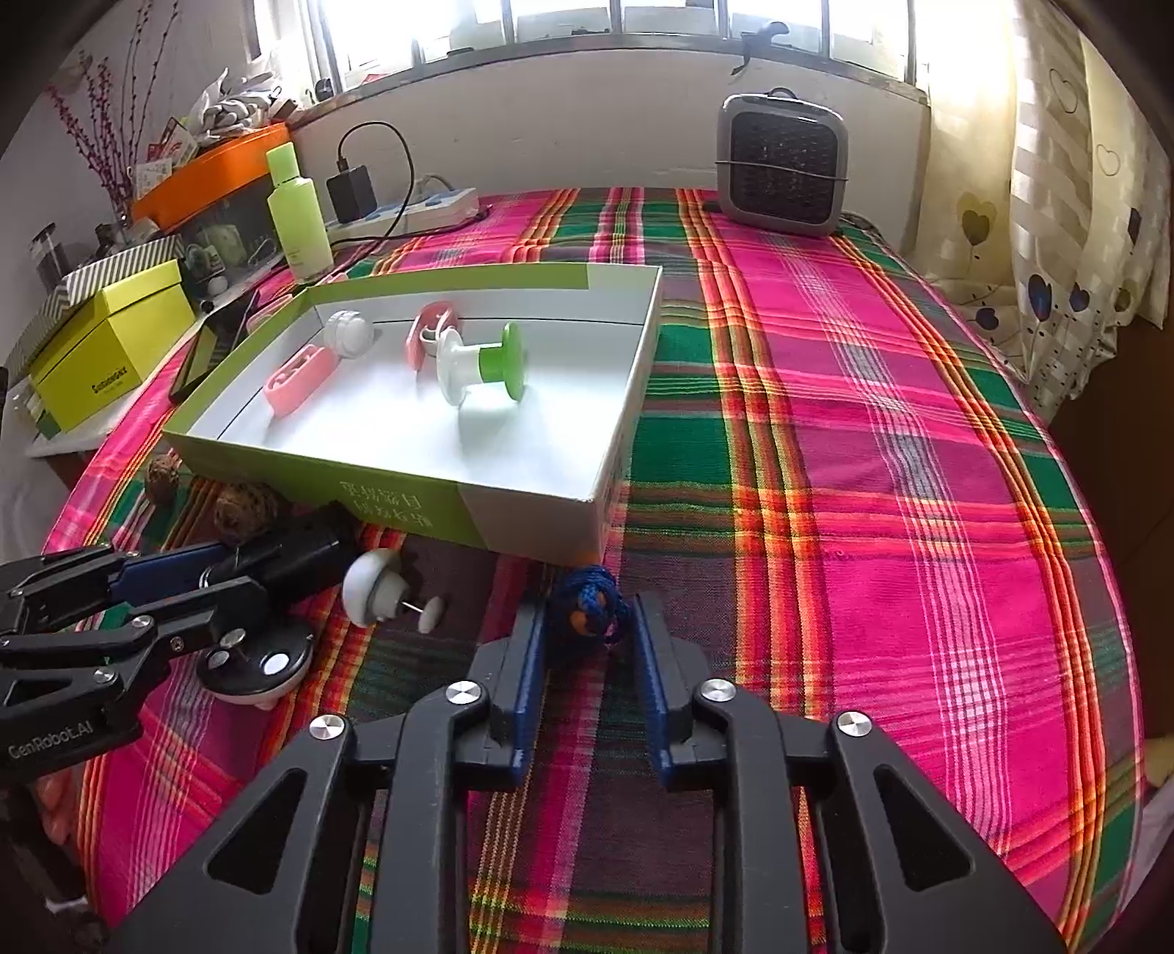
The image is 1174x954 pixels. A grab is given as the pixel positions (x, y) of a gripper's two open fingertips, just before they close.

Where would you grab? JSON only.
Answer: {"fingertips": [[335, 569], [487, 649]]}

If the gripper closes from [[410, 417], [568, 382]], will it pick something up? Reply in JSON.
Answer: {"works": true}

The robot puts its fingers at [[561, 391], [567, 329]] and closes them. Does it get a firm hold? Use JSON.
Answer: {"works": false, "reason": "misses"}

